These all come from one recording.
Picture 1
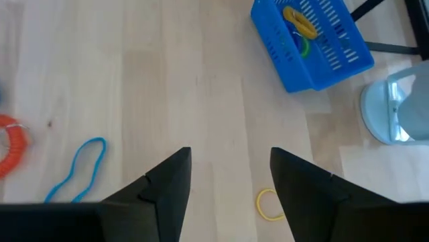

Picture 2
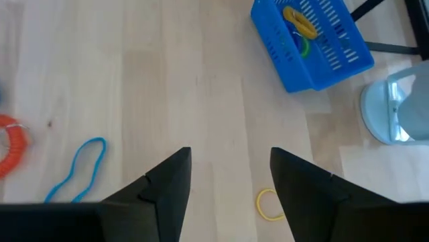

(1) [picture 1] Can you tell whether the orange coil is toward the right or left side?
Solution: Left.
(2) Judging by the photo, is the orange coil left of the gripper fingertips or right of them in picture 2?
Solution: Left.
